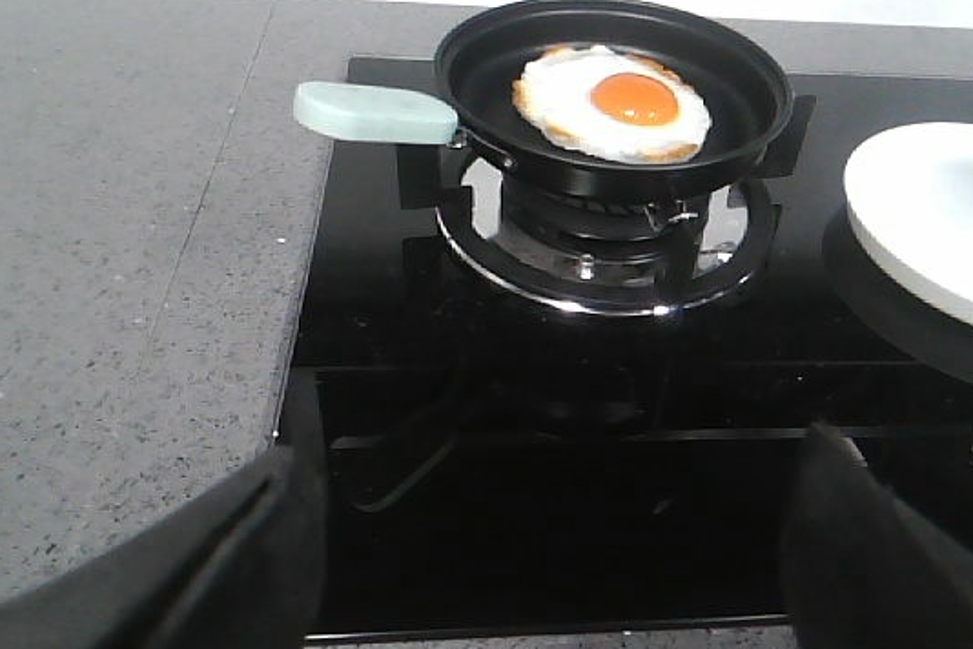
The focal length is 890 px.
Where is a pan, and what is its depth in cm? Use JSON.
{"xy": [744, 86], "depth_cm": 43.9}
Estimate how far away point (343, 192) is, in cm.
47.4
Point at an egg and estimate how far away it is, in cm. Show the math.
Location: (605, 104)
Endpoints: (517, 78), (707, 131)
Span in the image = sqrt((707 - 517)^2 + (131 - 78)^2) = 197 px
True span ≈ 9.7 cm
Distance from the camera = focal length * true span / span in the image = 890 * 9.7 / 197 = 43.8 cm
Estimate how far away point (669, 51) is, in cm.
46.4
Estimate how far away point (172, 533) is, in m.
0.08
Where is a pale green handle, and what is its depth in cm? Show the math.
Location: (363, 113)
Endpoints: (293, 106), (456, 123)
Span in the image = sqrt((456 - 293)^2 + (123 - 106)^2) = 164 px
True span ≈ 6.1 cm
Distance from the camera = focal length * true span / span in the image = 890 * 6.1 / 164 = 33.1 cm
